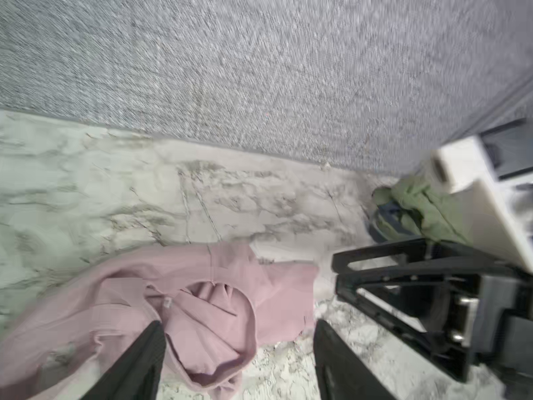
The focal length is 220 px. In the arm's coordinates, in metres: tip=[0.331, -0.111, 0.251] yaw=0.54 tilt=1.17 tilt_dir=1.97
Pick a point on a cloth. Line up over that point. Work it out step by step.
Cloth: pixel (212, 304)
Going straight down, the gripper lands at: (177, 375)
Gap right in the image ≈ 0.035 m
Gap up in the image ≈ 0.071 m
Image right, in the arm's axes = (cos(yaw), sin(yaw)) = (cos(0.54), sin(0.54)) = (0.858, 0.514)
Image up, in the arm's axes = (-sin(yaw), cos(yaw)) = (-0.514, 0.858)
Move = gap right × image right + gap up × image up = 0.035 × (0.858, 0.514) + 0.071 × (-0.514, 0.858) = (-0.006, 0.079) m
Target = tip + move = (0.331, -0.111) + (-0.006, 0.079) = (0.325, -0.032) m
Length of the move = √((-0.006)² + 0.079²) = 0.079 m
Lined up already (within 0.02 m)? 0.079 ≥ 0.02, so no
